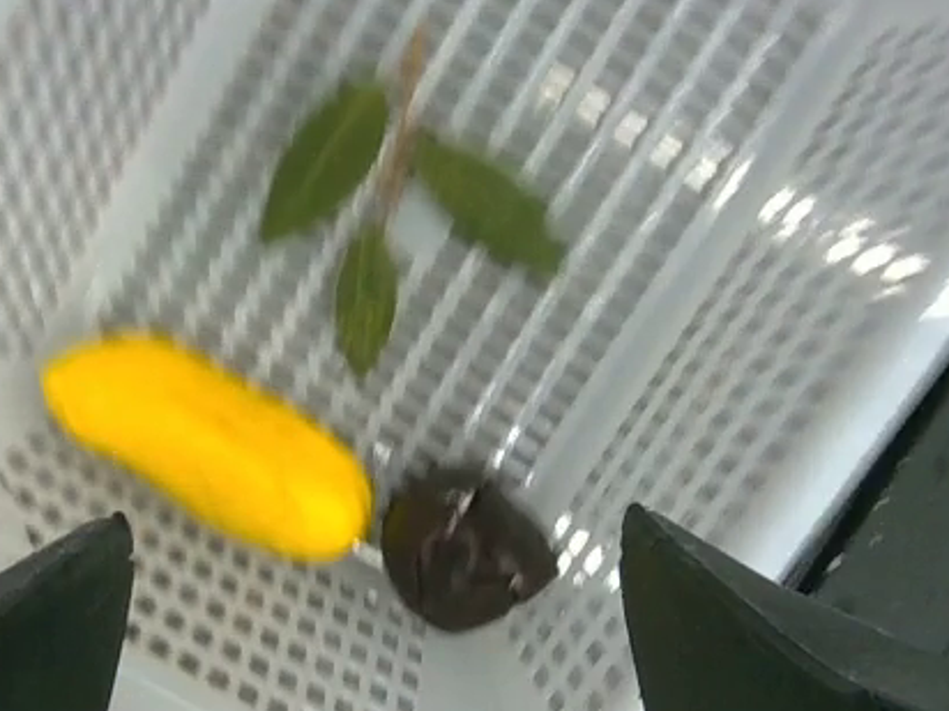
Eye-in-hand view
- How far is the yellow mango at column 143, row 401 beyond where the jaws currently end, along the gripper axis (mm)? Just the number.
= 114
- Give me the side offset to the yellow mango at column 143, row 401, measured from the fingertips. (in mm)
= left 78
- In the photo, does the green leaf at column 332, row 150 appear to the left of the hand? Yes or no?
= Yes.
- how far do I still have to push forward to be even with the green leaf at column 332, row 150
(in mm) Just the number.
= 198
